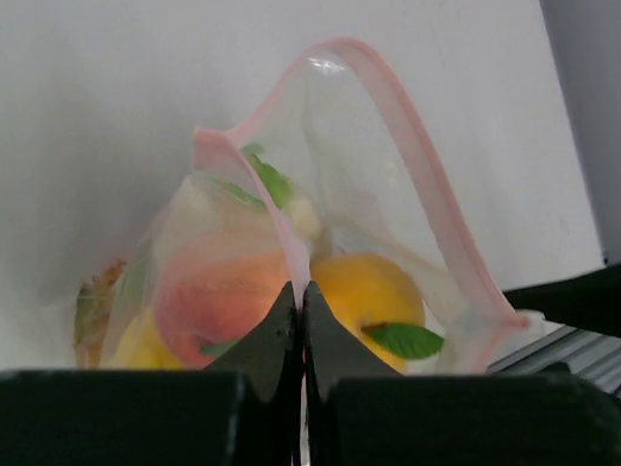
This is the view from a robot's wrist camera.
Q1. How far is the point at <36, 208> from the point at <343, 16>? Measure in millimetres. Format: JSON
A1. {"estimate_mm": 369}

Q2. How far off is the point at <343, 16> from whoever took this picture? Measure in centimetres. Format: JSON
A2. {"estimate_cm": 51.5}

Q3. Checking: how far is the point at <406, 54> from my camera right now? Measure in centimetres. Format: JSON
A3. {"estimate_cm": 54.9}

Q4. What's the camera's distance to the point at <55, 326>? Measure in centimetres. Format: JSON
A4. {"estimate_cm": 37.0}

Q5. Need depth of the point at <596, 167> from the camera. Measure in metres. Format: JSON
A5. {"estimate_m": 0.706}

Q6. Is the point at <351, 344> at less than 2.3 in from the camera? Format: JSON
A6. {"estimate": false}

